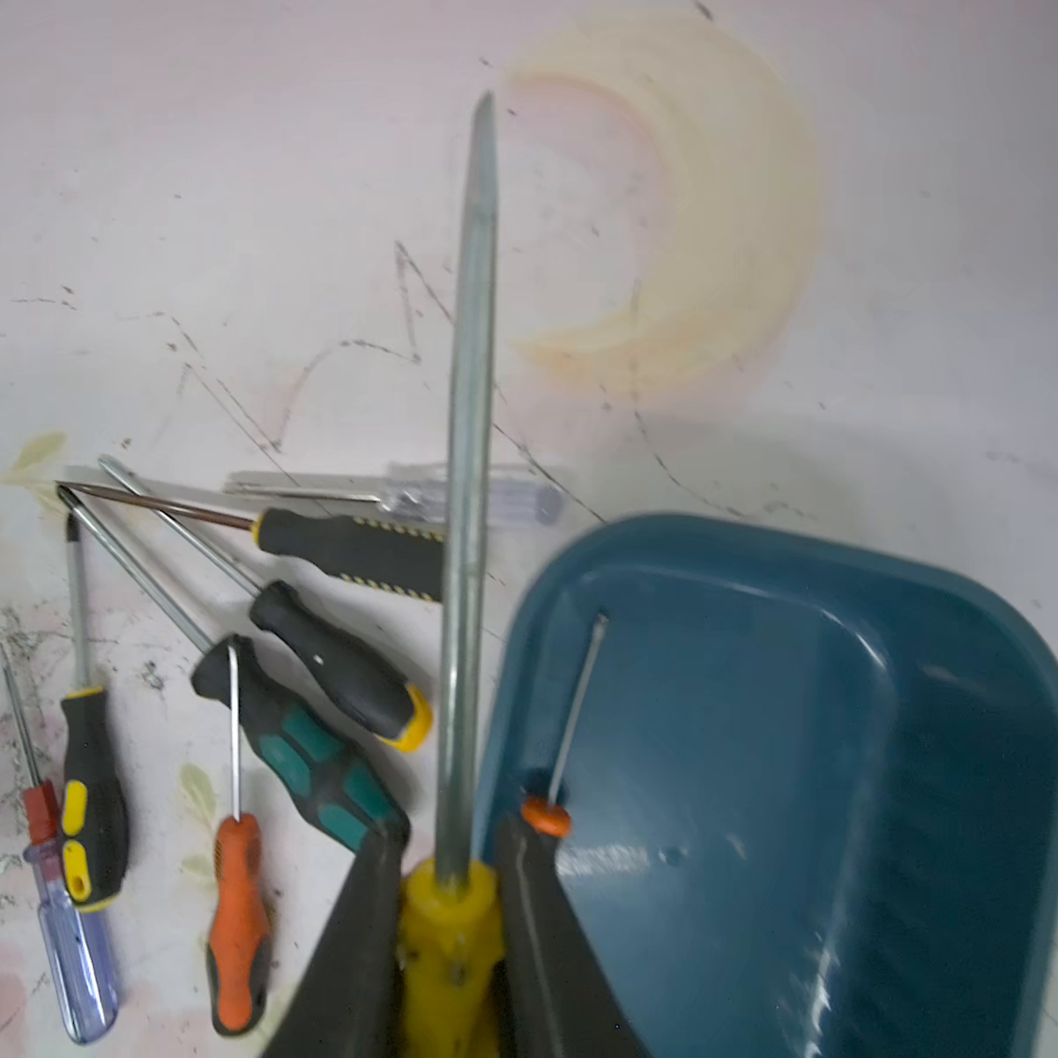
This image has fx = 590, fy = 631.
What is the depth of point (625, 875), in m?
0.242
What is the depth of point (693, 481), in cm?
24.7
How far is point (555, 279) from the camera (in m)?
0.256
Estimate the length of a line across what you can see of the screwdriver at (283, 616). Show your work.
Physical size ≈ 15.2 cm
Edge pixels: (157, 510), (424, 736)
Size in the image = √((424 − 157)² + (736 − 510)²) = 350 px
